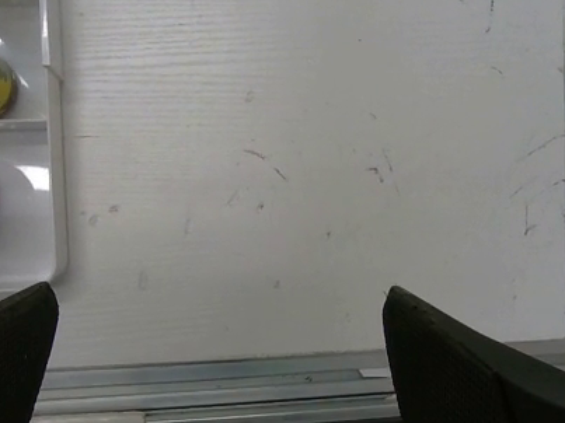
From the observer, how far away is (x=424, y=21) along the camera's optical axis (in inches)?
15.70

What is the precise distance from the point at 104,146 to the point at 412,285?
0.235 m

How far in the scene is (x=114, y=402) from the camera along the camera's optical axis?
36.4cm

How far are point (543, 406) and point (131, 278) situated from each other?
1.051 feet

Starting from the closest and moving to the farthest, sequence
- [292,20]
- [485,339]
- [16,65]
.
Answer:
[485,339]
[16,65]
[292,20]

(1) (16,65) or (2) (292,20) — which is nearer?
(1) (16,65)

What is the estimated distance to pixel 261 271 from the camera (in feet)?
1.240

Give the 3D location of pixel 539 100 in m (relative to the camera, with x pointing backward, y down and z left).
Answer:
(-0.414, -0.080, -0.185)

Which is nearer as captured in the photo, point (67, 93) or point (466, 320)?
point (67, 93)

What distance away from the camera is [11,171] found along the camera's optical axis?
1.134ft

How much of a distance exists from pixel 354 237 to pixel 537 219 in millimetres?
139

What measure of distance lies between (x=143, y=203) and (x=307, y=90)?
13.6cm

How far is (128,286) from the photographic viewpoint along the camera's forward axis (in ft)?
1.188

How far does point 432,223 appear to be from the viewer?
0.399 metres

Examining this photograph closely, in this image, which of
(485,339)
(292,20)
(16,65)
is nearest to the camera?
(485,339)

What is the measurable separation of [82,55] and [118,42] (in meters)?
0.025

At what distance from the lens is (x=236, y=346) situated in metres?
0.374

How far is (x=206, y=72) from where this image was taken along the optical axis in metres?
0.372

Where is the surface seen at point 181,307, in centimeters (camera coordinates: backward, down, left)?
(-36.8, 6.6, 6.9)

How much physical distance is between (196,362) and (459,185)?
0.734 feet

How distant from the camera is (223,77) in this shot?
1.227 ft

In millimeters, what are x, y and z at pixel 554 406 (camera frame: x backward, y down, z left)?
(-73, 26, -35)
